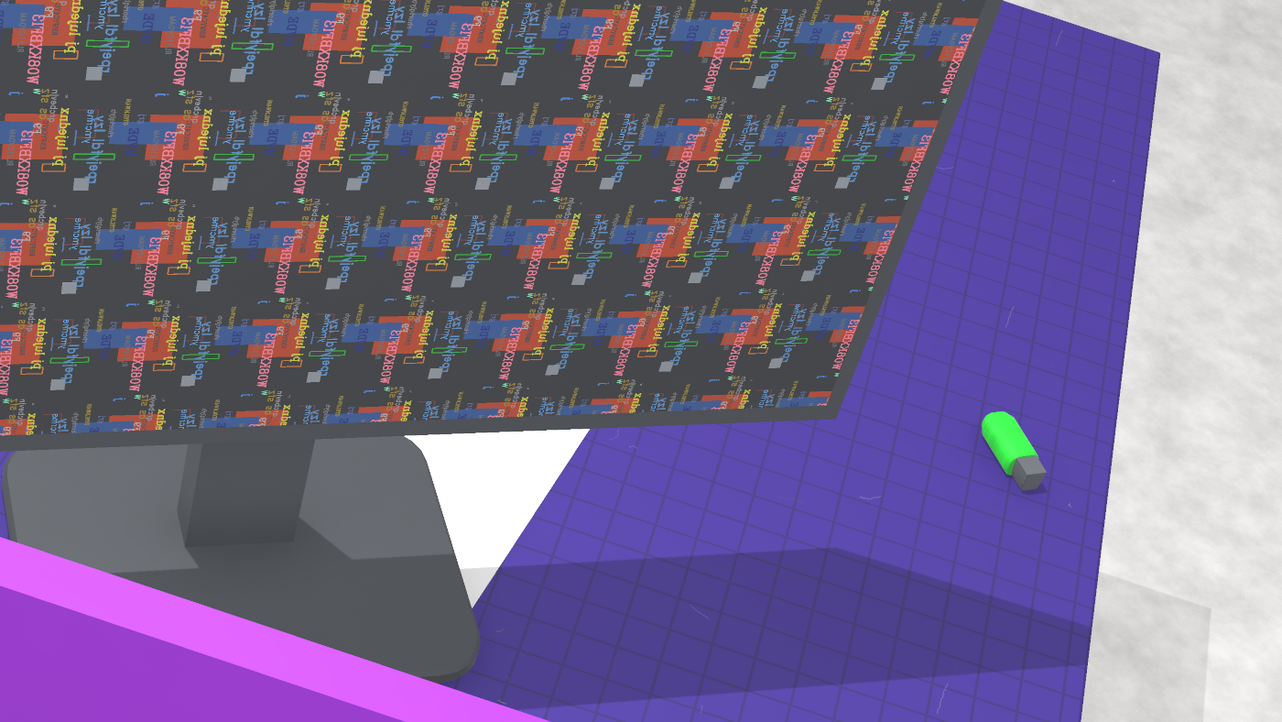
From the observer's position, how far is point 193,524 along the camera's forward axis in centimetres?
127.0

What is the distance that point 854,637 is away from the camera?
1.358 m

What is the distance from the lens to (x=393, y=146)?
111.9 centimetres

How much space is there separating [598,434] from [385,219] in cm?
30.8

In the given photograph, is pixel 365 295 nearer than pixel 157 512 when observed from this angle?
Yes

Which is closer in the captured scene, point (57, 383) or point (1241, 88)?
point (57, 383)

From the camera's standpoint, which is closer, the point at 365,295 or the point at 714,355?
the point at 365,295

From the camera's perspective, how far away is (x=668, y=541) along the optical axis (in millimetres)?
1377

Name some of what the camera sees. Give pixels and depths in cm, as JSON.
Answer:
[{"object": "plug", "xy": [1013, 450], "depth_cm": 147.2}]

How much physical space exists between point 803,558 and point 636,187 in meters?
0.297

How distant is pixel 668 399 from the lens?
4.224 feet

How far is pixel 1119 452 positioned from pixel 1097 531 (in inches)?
52.05

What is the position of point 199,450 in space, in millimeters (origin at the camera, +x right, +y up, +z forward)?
(-213, -43, 1239)

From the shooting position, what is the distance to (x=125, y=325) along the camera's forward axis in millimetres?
1150

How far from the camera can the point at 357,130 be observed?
110.8cm

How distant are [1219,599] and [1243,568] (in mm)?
62

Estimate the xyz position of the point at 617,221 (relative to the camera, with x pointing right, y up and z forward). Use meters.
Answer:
(-0.011, 0.064, 1.190)

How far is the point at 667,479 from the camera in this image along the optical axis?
1.411 m
